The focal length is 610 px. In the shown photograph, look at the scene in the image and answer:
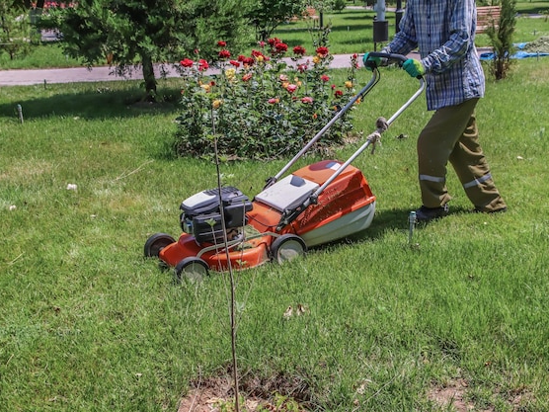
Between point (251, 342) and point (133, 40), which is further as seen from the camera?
point (133, 40)

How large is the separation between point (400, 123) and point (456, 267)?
4410 mm

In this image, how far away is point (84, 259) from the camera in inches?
176

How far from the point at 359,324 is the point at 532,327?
0.91 m

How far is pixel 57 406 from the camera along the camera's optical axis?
2.91m

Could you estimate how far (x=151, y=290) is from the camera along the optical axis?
3.95 metres

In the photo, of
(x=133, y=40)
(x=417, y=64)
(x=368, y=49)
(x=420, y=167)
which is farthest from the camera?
(x=368, y=49)

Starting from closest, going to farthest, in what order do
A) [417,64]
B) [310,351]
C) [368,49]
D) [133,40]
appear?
[310,351]
[417,64]
[133,40]
[368,49]

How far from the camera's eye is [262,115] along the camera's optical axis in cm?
677

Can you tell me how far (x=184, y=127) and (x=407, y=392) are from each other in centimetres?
488

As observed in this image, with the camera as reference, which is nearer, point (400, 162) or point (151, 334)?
point (151, 334)

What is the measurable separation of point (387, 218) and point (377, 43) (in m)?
13.5

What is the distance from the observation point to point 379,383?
9.43 ft

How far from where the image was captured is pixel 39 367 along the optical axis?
323 centimetres

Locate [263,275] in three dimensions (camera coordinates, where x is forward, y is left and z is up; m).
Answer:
(4.03, 0.07, -0.45)

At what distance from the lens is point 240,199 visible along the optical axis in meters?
3.98

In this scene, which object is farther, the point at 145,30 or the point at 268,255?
the point at 145,30

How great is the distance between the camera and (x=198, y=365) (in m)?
3.11

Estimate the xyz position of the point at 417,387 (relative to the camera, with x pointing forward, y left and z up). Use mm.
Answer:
(2845, -664, -845)

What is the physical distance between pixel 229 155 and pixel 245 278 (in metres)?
3.00

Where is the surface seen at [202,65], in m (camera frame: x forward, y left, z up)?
(6.63, 0.77, 1.51)

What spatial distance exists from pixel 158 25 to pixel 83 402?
711cm

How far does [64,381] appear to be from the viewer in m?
3.07
